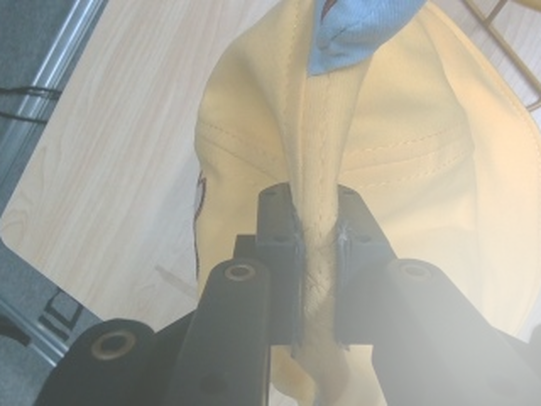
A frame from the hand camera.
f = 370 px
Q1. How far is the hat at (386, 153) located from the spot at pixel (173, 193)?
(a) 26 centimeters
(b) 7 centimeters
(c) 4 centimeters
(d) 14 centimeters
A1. (a)

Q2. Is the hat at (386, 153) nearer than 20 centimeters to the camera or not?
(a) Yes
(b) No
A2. (a)

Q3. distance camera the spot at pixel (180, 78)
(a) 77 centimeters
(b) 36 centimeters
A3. (b)

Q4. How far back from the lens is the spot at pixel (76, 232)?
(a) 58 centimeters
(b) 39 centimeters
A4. (b)

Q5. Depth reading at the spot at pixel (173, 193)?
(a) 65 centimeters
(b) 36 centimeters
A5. (b)

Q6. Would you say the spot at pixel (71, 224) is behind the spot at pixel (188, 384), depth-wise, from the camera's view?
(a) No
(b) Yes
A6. (b)

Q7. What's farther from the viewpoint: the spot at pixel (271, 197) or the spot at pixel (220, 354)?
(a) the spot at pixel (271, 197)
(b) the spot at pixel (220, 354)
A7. (a)

